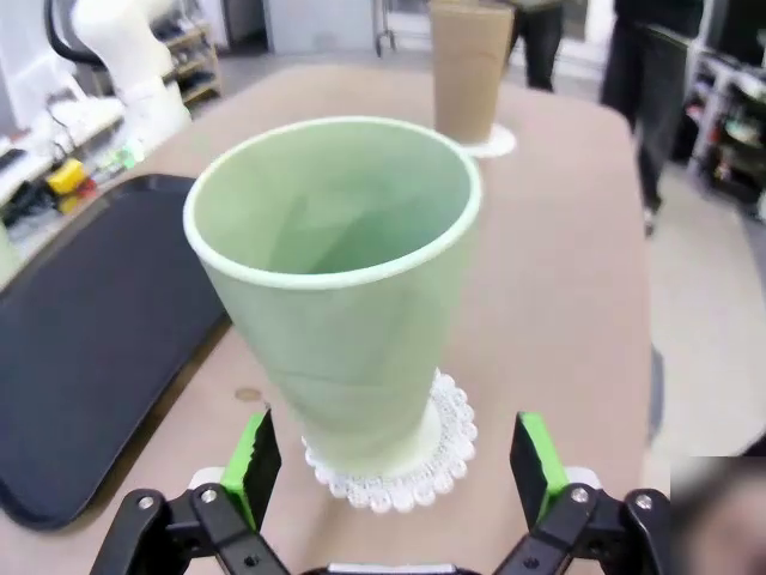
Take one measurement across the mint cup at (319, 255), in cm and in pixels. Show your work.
True span ≈ 10.4 cm
Opposite edges: (281, 393), (359, 116)
Apparent span = √((359 − 281)² + (393 − 116)²) = 288 px
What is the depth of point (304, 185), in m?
0.163
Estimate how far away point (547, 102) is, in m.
0.563
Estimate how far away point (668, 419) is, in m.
1.104
